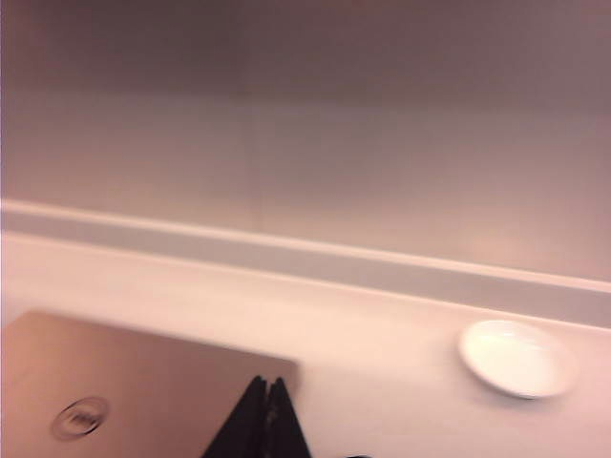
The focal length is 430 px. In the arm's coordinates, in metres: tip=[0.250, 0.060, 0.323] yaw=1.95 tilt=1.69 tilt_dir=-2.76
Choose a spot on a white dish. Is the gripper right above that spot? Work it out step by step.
White dish: at (516, 359)
Spot straight below the gripper: below the image
Gap right in the image ≈ 0.218 m
Gap up in the image ≈ 0.280 m
Image right, in the arm's axes = (cos(yaw), sin(yaw)) = (cos(1.95), sin(1.95)) = (-0.370, 0.929)
Image up, in the arm's axes = (-sin(yaw), cos(yaw)) = (-0.929, -0.370)
Move = gap right × image right + gap up × image up = 0.218 × (-0.370, 0.929) + 0.280 × (-0.929, -0.370) = (-0.341, 0.099) m
Goal = tip + move = (0.250, 0.060) + (-0.341, 0.099) = (-0.091, 0.159) m
Distance to move = √((-0.341)² + 0.099²) = 0.355 m
Lined up (within 0.02 m)? 0.355 ≥ 0.02, so no
